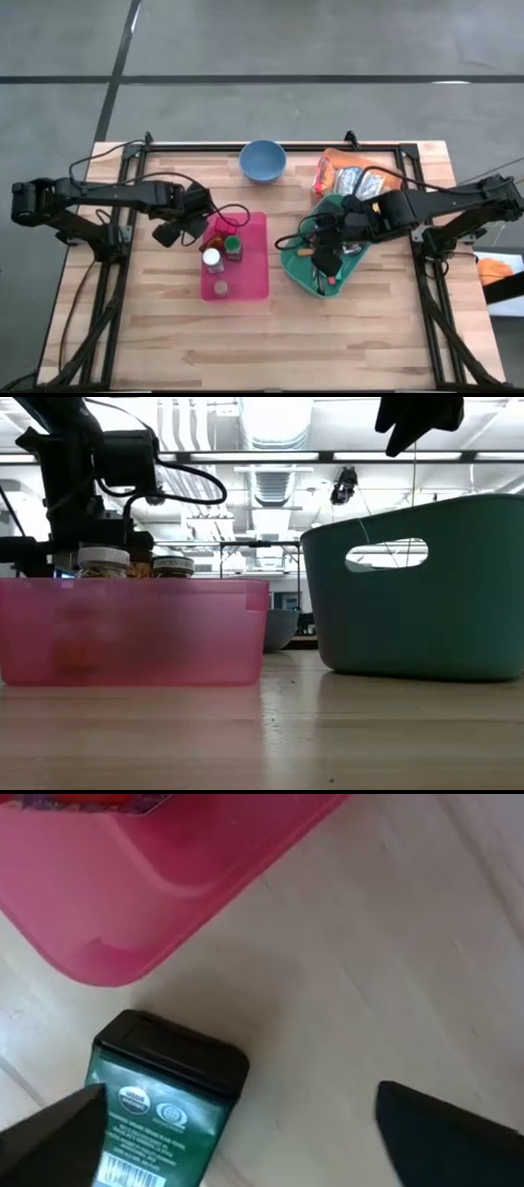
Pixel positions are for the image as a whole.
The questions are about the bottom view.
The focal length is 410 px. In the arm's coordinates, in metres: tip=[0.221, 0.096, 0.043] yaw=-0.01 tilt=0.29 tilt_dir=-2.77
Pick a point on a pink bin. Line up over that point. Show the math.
Pink bin: at (177, 870)
Going straight down, the gripper lands at: (270, 1012)
Gap right in the picture: about -0.036 m
Gap up in the picture: about 0.052 m
Picture right, in the arm's axes = (cos(yaw), sin(yaw)) = (cos(-0.01), sin(-0.01)) = (1.000, -0.010)
Picture up, in the arm's axes = (-sin(yaw), cos(yaw)) = (0.010, 1.000)
Move = gap right * picture right + gap up * picture up = -0.036 * (1.000, -0.010) + 0.052 * (0.010, 1.000) = (-0.035, 0.052) m
Goal = tip + move = (0.221, 0.096) + (-0.035, 0.052) = (0.186, 0.148) m
Length of the move = sqrt((-0.035)^2 + 0.052^2) = 0.063 m
Lined up to begin with (within 0.02 m)? 0.063 >= 0.02, so no
